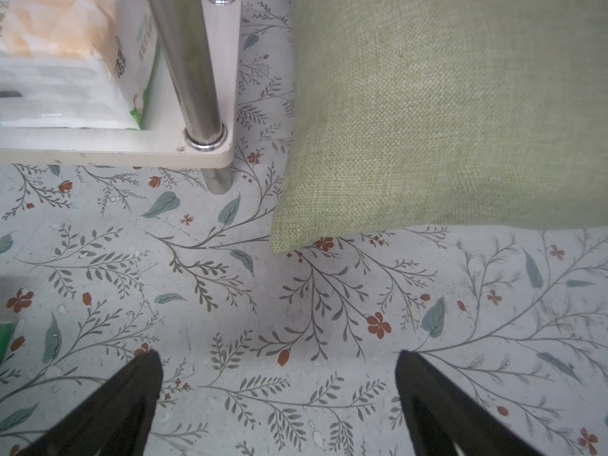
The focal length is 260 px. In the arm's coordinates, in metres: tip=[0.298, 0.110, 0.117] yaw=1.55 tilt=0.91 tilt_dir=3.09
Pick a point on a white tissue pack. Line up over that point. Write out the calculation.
White tissue pack: pixel (51, 62)
Spot straight below the gripper: (272, 362)
Error right in the picture ≈ -0.122 m
Error up in the picture ≈ 0.131 m
Picture right, in the arm's axes = (cos(yaw), sin(yaw)) = (cos(1.55), sin(1.55)) = (0.021, 1.000)
Picture up, in the arm's axes = (-sin(yaw), cos(yaw)) = (-1.000, 0.021)
Move = error right * picture right + error up * picture up = -0.122 * (0.021, 1.000) + 0.131 * (-1.000, 0.021) = (-0.134, -0.119) m
Target = tip + move = (0.298, 0.110) + (-0.134, -0.119) = (0.164, -0.009) m
Length of the move = sqrt((-0.134)^2 + (-0.119)^2) = 0.179 m
Lined up before moving (within 0.02 m)? 0.179 >= 0.02, so no
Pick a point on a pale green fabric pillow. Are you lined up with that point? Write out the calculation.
Pale green fabric pillow: pixel (472, 108)
Spot straight below the gripper: (272, 362)
Error right in the picture ≈ 0.105 m
Error up in the picture ≈ 0.119 m
Picture right, in the arm's axes = (cos(yaw), sin(yaw)) = (cos(1.55), sin(1.55)) = (0.021, 1.000)
Picture up, in the arm's axes = (-sin(yaw), cos(yaw)) = (-1.000, 0.021)
Move = error right * picture right + error up * picture up = 0.105 * (0.021, 1.000) + 0.119 * (-1.000, 0.021) = (-0.117, 0.107) m
Target = tip + move = (0.298, 0.110) + (-0.117, 0.107) = (0.181, 0.217) m
Length of the move = sqrt((-0.117)^2 + 0.107^2) = 0.159 m
Lined up (within 0.02 m)? 0.159 >= 0.02, so no
